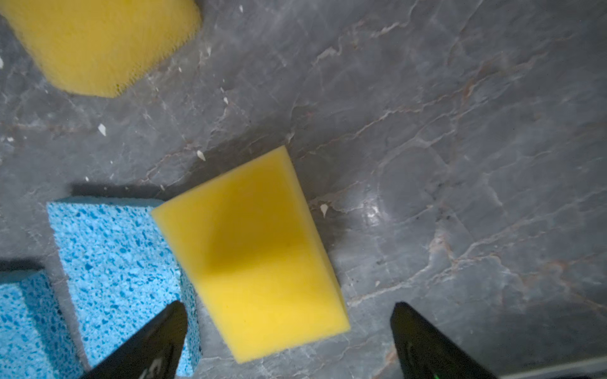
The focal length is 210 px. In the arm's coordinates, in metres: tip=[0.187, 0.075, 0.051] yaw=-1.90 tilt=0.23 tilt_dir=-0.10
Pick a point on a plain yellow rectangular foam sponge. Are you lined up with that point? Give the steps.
Plain yellow rectangular foam sponge: at (253, 253)
Going straight down, the gripper lands at: (295, 287)
Offset right in the image: about -0.021 m
Offset up in the image: about 0.017 m
Image right, in the arm's axes = (cos(yaw), sin(yaw)) = (cos(-1.90), sin(-1.90)) = (-0.323, -0.946)
Image up, in the arm's axes = (-sin(yaw), cos(yaw)) = (0.946, -0.323)
Move = offset right * image right + offset up * image up = -0.021 * (-0.323, -0.946) + 0.017 * (0.946, -0.323) = (0.023, 0.014) m
Goal = tip + move = (0.187, 0.075) + (0.023, 0.014) = (0.210, 0.089) m
Distance to move = sqrt(0.023^2 + 0.014^2) = 0.027 m
Lined up (within 0.02 m)? 0.027 >= 0.02, so no
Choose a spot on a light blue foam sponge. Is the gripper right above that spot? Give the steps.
Light blue foam sponge: at (111, 256)
Going straight down, the gripper lands at: (295, 287)
Offset right in the image: about -0.113 m
Offset up in the image: about 0.003 m
Image right, in the arm's axes = (cos(yaw), sin(yaw)) = (cos(-1.90), sin(-1.90)) = (-0.323, -0.946)
Image up, in the arm's axes = (-sin(yaw), cos(yaw)) = (0.946, -0.323)
Move = offset right * image right + offset up * image up = -0.113 * (-0.323, -0.946) + 0.003 * (0.946, -0.323) = (0.039, 0.106) m
Goal = tip + move = (0.187, 0.075) + (0.039, 0.106) = (0.226, 0.181) m
Distance to move = sqrt(0.039^2 + 0.106^2) = 0.113 m
Lined up (within 0.02 m)? 0.113 >= 0.02, so no
